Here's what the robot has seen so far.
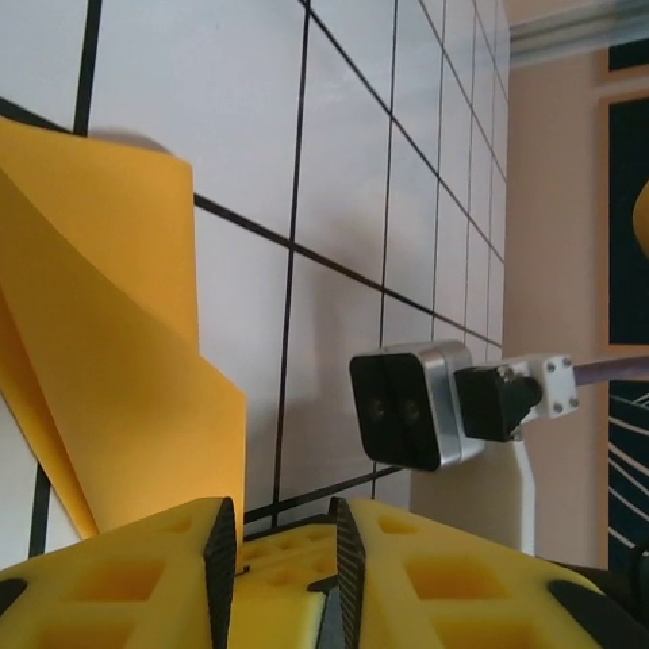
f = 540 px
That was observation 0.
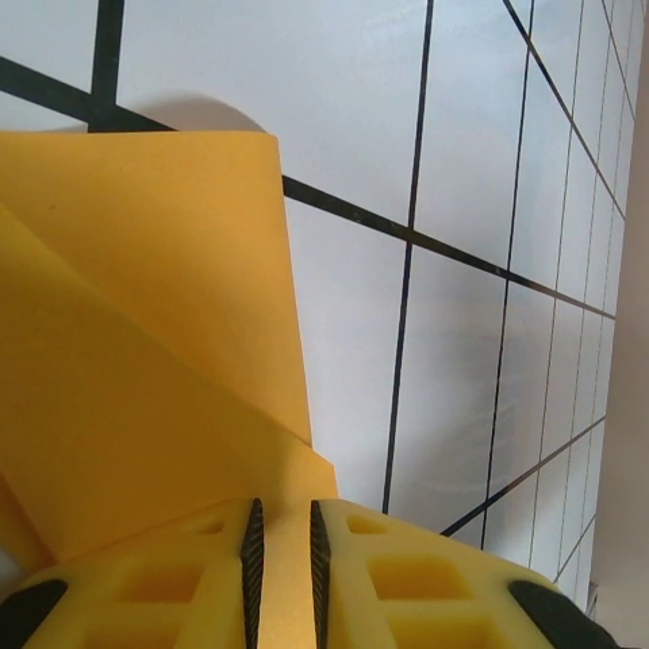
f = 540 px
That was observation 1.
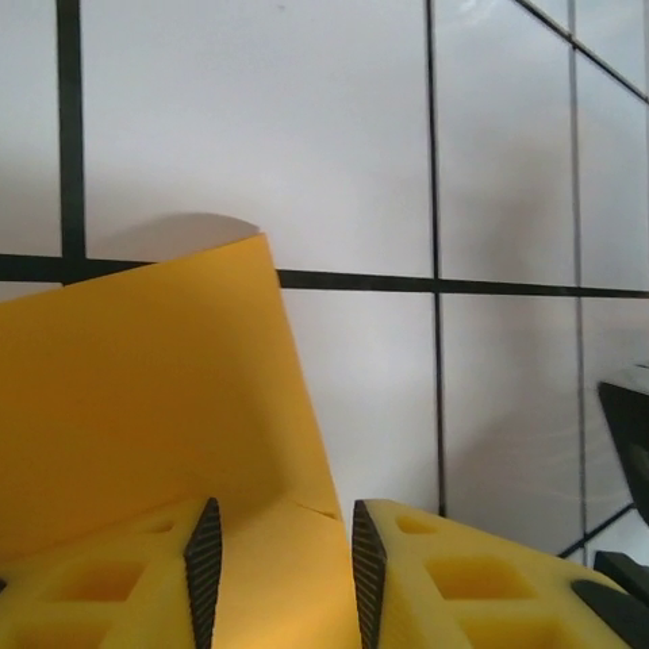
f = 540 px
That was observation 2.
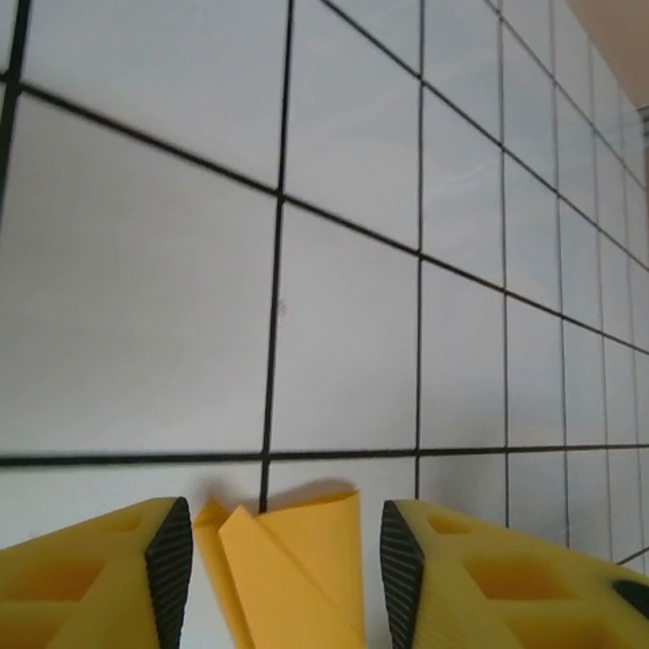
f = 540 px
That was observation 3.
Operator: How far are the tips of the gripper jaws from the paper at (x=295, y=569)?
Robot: 121 millimeters
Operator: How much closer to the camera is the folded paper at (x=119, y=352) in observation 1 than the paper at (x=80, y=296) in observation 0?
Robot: 43 millimeters
